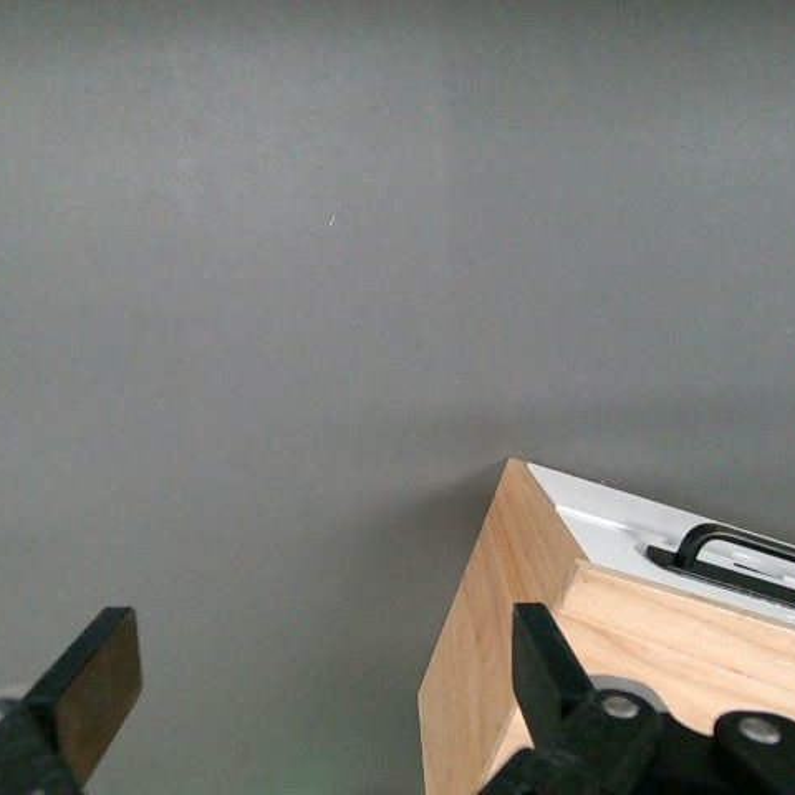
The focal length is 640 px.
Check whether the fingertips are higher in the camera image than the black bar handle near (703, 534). No.
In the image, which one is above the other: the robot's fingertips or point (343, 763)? The robot's fingertips appear above point (343, 763) in the image.
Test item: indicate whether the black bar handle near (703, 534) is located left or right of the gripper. Right, no doubt.
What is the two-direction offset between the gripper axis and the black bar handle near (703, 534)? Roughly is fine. Move the gripper 23 centimetres to the right and 4 centimetres down.
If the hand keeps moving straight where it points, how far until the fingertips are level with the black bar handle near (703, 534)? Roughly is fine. Roughly 25 centimetres.
